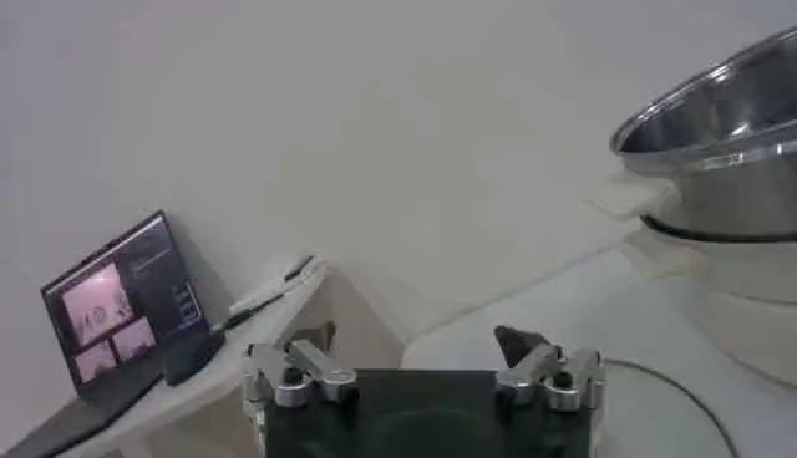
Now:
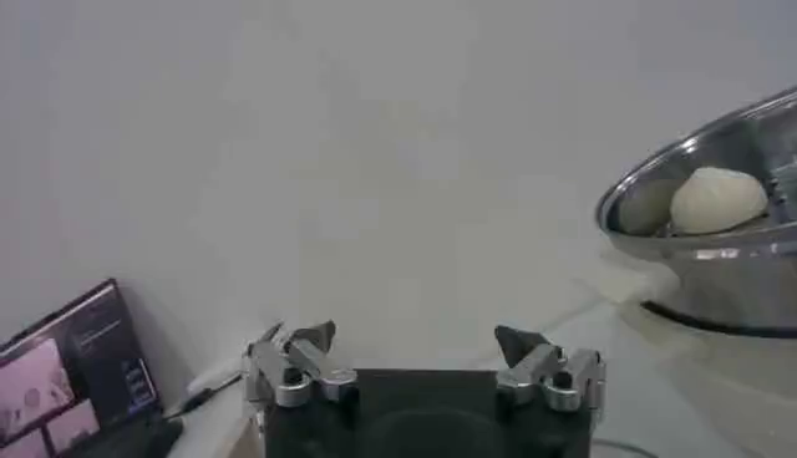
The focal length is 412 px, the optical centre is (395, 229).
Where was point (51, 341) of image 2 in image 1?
[112, 265]
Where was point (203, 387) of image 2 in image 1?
[243, 308]
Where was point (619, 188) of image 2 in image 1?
[640, 117]
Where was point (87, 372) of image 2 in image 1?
[143, 294]
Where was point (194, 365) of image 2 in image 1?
[235, 289]
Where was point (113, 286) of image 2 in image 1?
[163, 218]
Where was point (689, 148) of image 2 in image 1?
[719, 77]
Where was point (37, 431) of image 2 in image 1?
[106, 342]
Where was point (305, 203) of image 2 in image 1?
[335, 141]
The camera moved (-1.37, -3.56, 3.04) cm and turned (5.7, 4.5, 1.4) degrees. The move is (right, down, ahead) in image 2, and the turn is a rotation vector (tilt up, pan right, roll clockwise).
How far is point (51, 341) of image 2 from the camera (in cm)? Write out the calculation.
Match in image 1: (112, 265)
Lens distortion: small
Without the rotation = (112, 265) rotated by (-5.7, -4.5, -1.4) degrees = (58, 318)
Shift in y = 318 - 341 = -23 px
Pixels from centre = 318 - 229 = 89 px
Depth = (focal length × move down - pixels from centre × move ahead) / shift = (412 × (-3.56) - 89 × 3.04) / (-23) = (-1466.72 - 270.56) / (-23) = -1737.28 / (-23) = 75.5 cm
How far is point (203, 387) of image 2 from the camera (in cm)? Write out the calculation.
Match in image 1: (243, 308)
Lens distortion: small
Without the rotation = (243, 308) rotated by (-5.7, -4.5, -1.4) degrees = (203, 359)
Shift in y = 359 - 387 = -28 px
Pixels from centre = 359 - 229 = 130 px
Depth = (focal length × move down - pixels from centre × move ahead) / shift = (412 × (-3.56) - 130 × 3.04) / (-28) = (-1466.72 - 395.2) / (-28) = -1861.92 / (-28) = 66.5 cm
